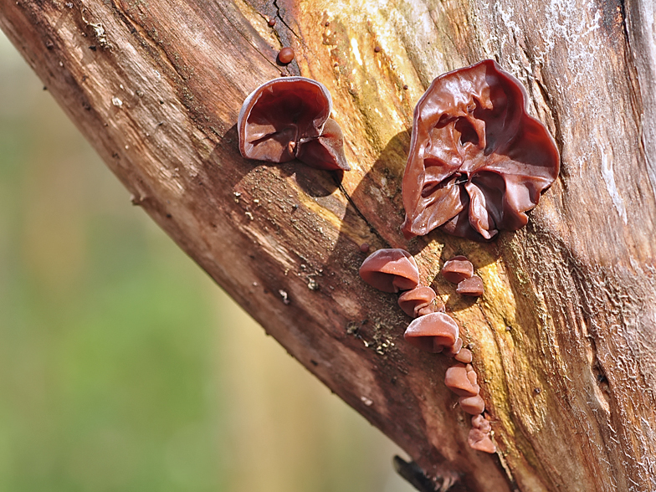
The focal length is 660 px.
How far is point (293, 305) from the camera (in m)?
0.23
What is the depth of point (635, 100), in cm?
19.2
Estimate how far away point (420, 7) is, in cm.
21.1
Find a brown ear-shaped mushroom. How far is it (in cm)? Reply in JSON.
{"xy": [475, 156], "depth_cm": 19.9}
